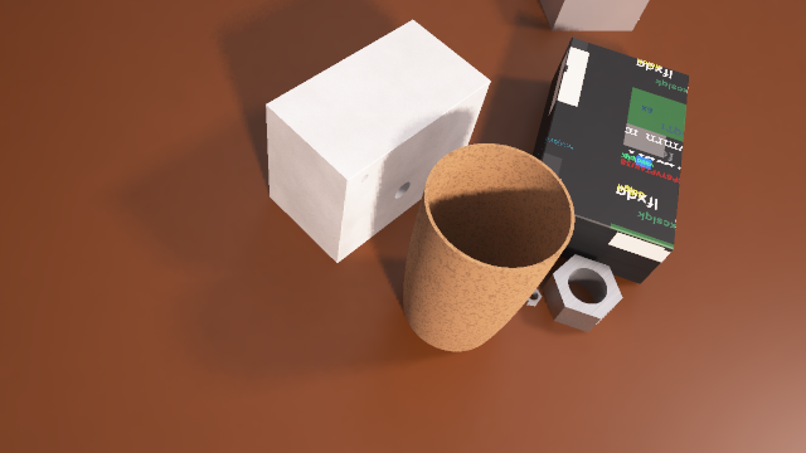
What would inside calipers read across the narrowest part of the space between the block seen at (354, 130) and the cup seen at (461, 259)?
3.1 cm
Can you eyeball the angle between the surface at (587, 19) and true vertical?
0 degrees
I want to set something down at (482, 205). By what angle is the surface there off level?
88 degrees
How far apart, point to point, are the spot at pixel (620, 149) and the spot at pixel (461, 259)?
19.0 cm
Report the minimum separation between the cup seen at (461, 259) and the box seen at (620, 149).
3.0 cm
